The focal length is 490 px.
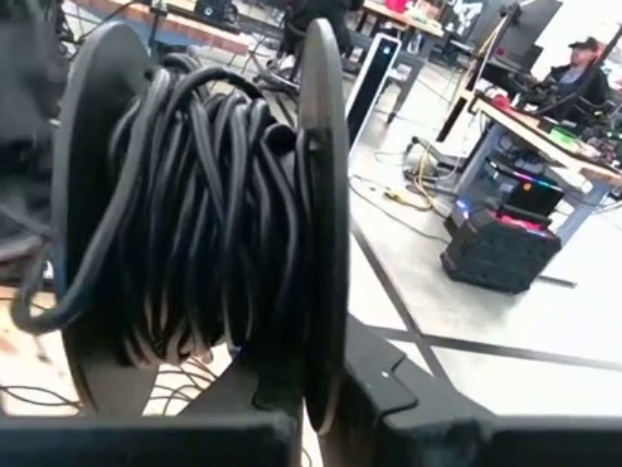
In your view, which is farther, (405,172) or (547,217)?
(405,172)

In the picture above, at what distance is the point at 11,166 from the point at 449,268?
2.687m

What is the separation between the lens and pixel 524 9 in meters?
3.519

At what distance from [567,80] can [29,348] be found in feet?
12.479

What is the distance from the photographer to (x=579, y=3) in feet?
12.299

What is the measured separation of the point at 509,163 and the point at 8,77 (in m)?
3.375

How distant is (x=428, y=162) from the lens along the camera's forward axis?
3.884 metres

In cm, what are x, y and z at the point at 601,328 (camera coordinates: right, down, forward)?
(161.2, 53.2, 285.9)

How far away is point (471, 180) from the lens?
3546mm

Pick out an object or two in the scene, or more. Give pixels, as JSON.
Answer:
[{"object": "black spool", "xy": [207, 198]}]

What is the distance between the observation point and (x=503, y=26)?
3.518 meters

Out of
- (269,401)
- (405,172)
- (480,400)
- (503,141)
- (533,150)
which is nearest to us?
(269,401)

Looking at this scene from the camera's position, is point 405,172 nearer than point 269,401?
No

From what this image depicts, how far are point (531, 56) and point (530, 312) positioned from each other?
6.419ft

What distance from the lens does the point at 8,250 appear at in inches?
7.18

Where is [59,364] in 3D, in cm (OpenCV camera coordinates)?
(-23.0, 11.9, 41.3)

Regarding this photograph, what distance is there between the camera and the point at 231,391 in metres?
0.062

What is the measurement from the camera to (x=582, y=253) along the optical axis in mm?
3759
